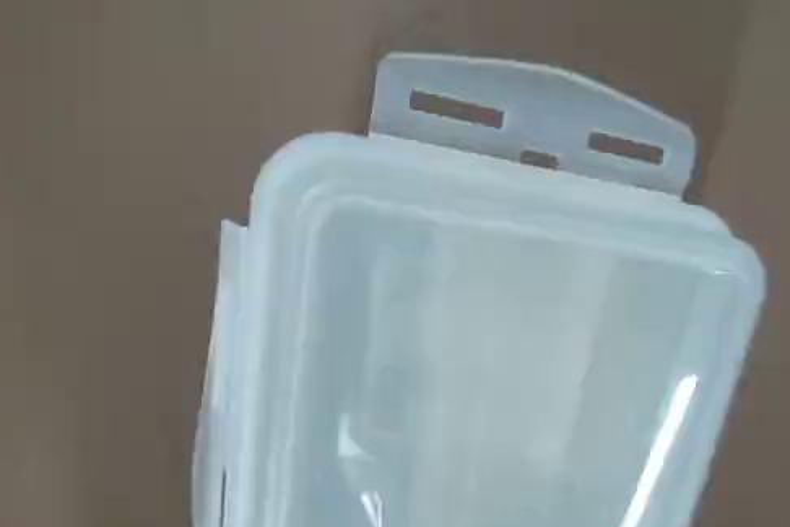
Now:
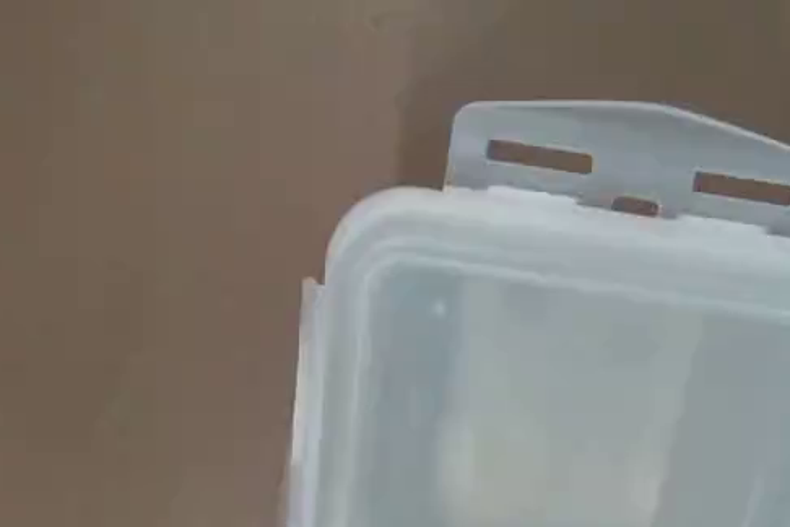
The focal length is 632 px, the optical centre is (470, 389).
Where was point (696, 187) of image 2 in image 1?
[590, 145]
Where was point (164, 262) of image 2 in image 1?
[126, 211]
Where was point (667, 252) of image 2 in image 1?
[557, 200]
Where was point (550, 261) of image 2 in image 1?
[458, 203]
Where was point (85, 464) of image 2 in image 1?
[47, 401]
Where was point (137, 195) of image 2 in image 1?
[100, 147]
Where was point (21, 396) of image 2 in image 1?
out of view
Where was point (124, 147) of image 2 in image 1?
[88, 100]
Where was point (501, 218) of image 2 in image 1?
[419, 167]
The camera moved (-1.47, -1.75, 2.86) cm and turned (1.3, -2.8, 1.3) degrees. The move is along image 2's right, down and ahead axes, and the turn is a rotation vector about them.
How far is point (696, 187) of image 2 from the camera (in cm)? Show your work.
Same point in image 1: (590, 145)
Lens distortion: small
With the camera's turn undone = (590, 145) rotated by (-1.3, 2.8, -1.3) degrees = (616, 156)
Parallax in x = 616 - 696 = -80 px
Pixels from centre = 616 - 470 = 146 px
Depth = (focal length * move right - pixels from centre * move ahead) / parallax = (632 * (-1.47) - 146 * 2.86) / (-80) = (-929.04 - 417.56) / (-80) = -1346.6 / (-80) = 16.8 cm
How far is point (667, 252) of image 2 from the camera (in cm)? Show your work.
Same point in image 1: (557, 200)
Lens distortion: small
With the camera's turn undone = (557, 200) rotated by (-1.3, 2.8, -1.3) degrees = (584, 212)
Parallax in x = 584 - 667 = -83 px
Pixels from centre = 584 - 470 = 114 px
Depth = (focal length * move right - pixels from centre * move ahead) / parallax = (632 * (-1.47) - 114 * 2.86) / (-83) = (-929.04 - 326.04) / (-83) = -1255.08 / (-83) = 15.1 cm
